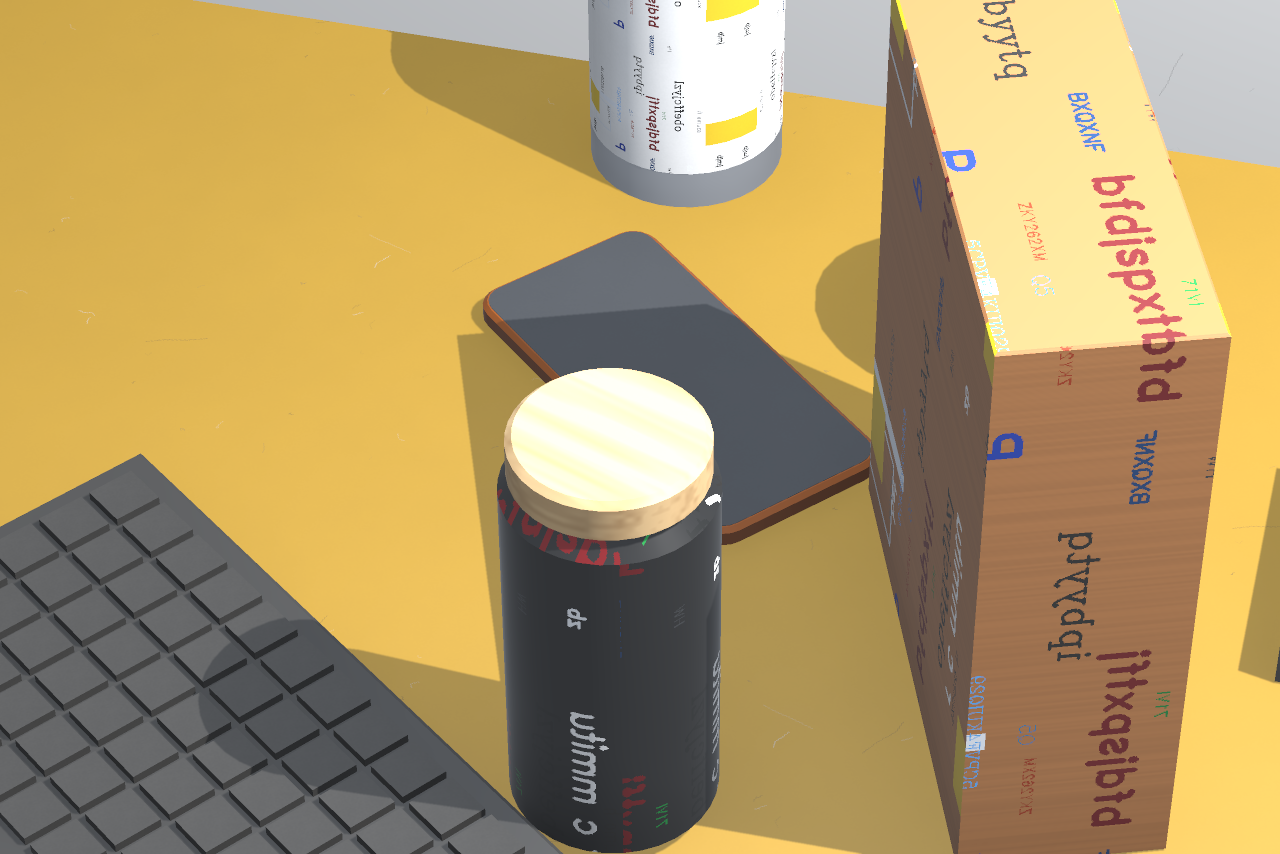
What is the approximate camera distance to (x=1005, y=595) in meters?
1.072

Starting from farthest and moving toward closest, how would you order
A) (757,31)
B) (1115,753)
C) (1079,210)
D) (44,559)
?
(757,31)
(44,559)
(1115,753)
(1079,210)

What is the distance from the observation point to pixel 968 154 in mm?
1071

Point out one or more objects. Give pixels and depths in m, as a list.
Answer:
- phone (698, 351): 1.306 m

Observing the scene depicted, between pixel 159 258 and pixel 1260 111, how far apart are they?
63.2cm

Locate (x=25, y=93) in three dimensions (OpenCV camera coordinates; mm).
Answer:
(-224, -122, 1425)

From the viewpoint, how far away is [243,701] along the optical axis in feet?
3.862

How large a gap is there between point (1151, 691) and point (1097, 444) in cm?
10.1

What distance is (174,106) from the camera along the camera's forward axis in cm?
141.8

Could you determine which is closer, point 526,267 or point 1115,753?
point 1115,753

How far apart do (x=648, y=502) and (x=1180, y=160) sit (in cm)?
40.2

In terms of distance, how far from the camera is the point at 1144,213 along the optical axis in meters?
1.052

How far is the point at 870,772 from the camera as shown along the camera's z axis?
117.7cm

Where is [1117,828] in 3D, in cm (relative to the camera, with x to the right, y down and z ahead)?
(14.0, 11.8, 114.4)

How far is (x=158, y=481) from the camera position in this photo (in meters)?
1.253

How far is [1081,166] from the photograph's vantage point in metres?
1.067

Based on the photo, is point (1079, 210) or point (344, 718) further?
point (344, 718)

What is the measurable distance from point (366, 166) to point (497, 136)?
0.162 feet
